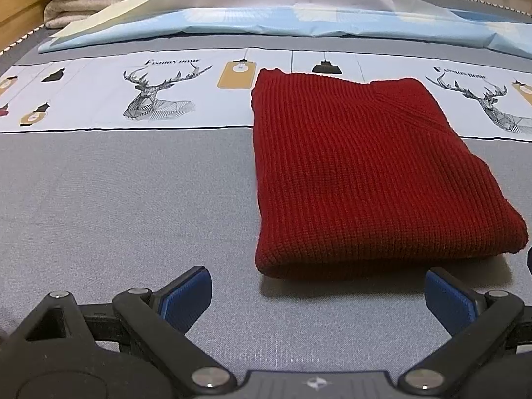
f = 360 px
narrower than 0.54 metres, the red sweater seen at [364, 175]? Yes.
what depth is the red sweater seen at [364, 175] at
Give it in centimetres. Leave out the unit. 31.5
